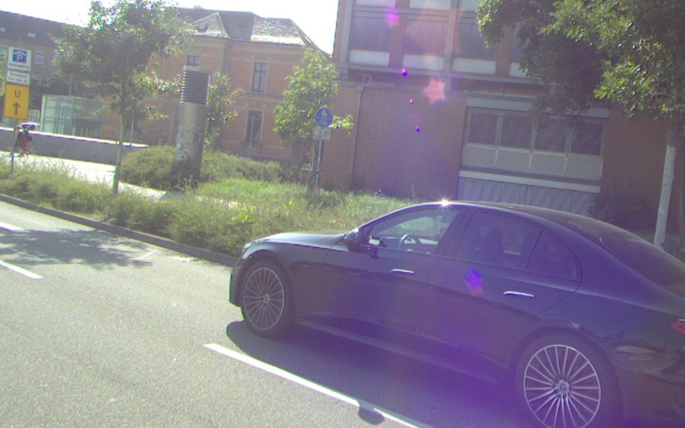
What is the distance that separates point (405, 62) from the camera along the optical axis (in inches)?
1607

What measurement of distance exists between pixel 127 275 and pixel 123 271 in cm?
29

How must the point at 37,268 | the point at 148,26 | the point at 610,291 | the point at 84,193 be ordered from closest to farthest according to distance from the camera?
the point at 610,291, the point at 37,268, the point at 148,26, the point at 84,193

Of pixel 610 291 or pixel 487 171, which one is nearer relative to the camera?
pixel 610 291

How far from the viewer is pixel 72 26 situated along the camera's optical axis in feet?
46.2

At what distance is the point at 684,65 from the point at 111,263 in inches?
303

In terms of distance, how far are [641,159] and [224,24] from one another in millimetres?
44663

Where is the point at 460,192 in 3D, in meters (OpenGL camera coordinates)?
(5.01, 0.85, -27.35)

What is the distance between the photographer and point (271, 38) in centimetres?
5780

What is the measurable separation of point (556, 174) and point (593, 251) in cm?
2263

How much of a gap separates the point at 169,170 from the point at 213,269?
14.7 m

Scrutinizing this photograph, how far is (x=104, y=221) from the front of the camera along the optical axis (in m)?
13.9

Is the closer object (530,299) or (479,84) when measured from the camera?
(530,299)

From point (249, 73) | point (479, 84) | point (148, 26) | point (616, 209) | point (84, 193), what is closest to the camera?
point (148, 26)

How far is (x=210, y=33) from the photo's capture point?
58.7 m

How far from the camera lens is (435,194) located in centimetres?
2766

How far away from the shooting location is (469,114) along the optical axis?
27.2 m

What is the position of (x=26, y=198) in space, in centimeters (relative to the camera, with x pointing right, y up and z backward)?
(-736, 38, -1663)

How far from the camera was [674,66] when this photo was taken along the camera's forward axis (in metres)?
6.63

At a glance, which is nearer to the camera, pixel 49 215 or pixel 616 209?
pixel 49 215

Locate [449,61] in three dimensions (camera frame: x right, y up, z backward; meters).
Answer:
(6.61, 8.97, -39.41)

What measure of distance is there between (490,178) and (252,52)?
3608 centimetres

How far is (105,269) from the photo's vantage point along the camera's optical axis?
9041 mm
